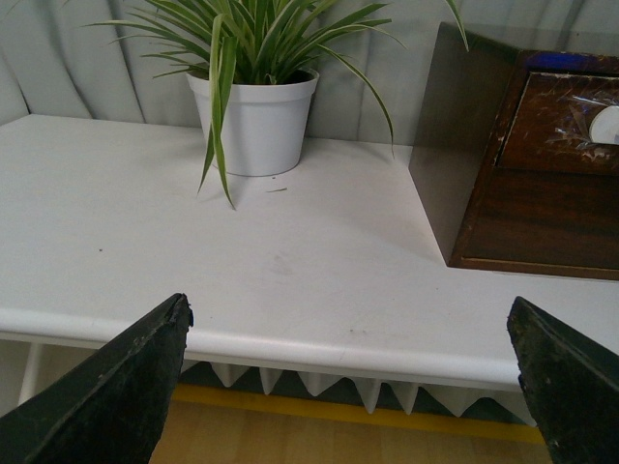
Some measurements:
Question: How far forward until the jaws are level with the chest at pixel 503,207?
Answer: 0.248 m

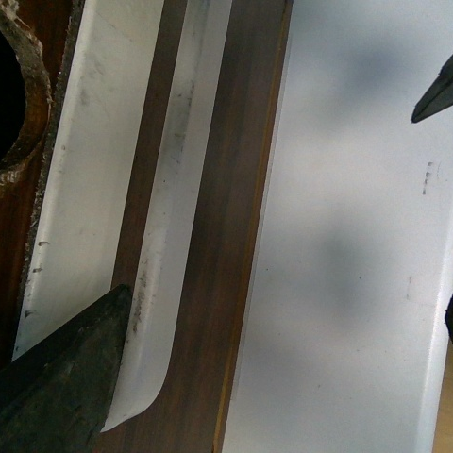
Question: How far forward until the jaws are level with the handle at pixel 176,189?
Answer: 0.008 m

